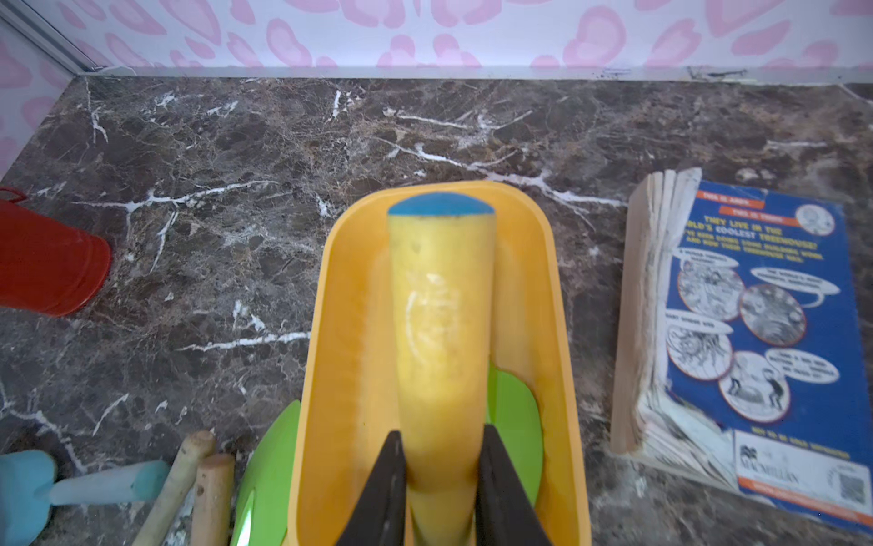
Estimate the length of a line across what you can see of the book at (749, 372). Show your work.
True span ~ 19.6 cm
Edges: (740, 493), (764, 189)
Apparent span = sqrt((764 - 740)**2 + (493 - 189)**2) = 305 px
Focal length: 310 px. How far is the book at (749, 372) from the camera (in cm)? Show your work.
Depth = focal length * true span / apparent span = 310 * 19.6 / 305 = 19.9 cm
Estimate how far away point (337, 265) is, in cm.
23.4
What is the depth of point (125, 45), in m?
0.468
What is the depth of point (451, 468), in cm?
7.5
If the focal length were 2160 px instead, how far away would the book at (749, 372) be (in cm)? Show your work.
Depth = focal length * true span / apparent span = 2160 * 19.6 / 305 = 138.8 cm
